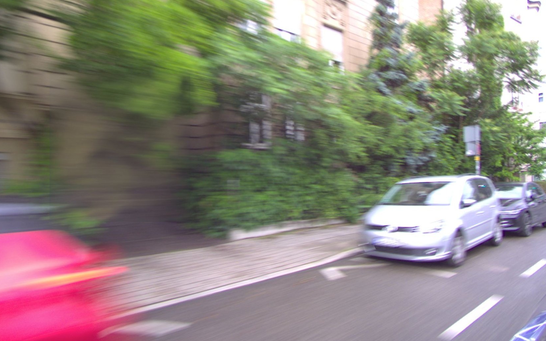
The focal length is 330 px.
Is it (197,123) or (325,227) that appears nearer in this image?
(325,227)

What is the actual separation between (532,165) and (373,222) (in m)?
24.8

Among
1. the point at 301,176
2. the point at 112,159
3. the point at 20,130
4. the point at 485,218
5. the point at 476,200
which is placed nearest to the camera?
the point at 20,130

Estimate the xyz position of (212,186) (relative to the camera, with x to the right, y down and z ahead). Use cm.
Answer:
(-156, 39, 841)

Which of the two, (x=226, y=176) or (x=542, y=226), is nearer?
(x=226, y=176)

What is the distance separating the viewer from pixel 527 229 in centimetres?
888

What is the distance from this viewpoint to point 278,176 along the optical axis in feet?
28.7

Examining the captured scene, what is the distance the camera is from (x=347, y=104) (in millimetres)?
10188

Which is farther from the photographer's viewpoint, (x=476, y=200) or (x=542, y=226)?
(x=542, y=226)

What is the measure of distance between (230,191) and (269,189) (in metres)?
1.14

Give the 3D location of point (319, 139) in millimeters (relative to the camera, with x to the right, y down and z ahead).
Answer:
(1336, -875, 9585)

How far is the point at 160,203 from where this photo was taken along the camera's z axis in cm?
1262

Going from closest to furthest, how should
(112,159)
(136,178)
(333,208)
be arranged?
(333,208), (136,178), (112,159)

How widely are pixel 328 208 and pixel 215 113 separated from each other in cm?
442

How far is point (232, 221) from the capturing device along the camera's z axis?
788 cm

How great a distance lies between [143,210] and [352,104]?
823 centimetres

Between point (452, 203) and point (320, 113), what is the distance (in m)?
3.45

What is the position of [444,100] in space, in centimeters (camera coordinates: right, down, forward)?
(702, -277, 1375)

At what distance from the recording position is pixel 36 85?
7258mm

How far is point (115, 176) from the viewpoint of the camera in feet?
56.5

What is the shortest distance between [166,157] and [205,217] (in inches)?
177

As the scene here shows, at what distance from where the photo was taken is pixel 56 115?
19.5 ft

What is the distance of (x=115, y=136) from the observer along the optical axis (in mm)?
17751
